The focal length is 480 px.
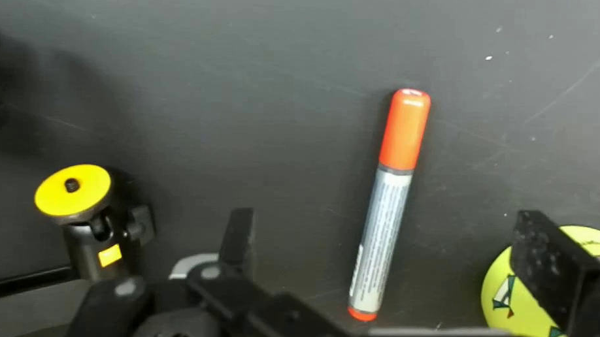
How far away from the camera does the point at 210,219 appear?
0.27 m

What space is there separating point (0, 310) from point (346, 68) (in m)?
0.21

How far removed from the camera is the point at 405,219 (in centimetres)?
26.2

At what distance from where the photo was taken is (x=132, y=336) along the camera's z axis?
0.09 metres

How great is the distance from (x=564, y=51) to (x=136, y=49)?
204mm

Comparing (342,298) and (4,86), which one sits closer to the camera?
(4,86)

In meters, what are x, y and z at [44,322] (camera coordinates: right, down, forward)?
(-0.131, 0.079, 0.245)

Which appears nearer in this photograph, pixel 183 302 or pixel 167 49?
pixel 183 302

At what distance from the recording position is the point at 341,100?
239 millimetres

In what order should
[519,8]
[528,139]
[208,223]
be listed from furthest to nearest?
[208,223]
[528,139]
[519,8]

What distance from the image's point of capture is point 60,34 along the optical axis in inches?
9.25

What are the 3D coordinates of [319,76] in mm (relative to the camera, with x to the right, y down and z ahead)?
(9, -45, 235)

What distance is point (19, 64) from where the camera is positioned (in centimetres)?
24.2

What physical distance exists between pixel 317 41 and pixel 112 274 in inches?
6.17

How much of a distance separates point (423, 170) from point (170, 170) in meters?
0.14

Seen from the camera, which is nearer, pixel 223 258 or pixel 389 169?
pixel 223 258

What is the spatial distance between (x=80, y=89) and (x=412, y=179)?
0.584ft

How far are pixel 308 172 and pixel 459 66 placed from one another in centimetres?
9.1

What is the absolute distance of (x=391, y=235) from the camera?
24.9 centimetres

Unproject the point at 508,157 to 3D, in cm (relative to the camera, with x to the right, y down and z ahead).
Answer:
(10.6, -0.5, 24.5)

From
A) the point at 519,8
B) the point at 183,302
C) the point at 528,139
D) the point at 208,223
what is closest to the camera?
the point at 183,302

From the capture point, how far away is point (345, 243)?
27.0cm

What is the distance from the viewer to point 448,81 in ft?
0.76
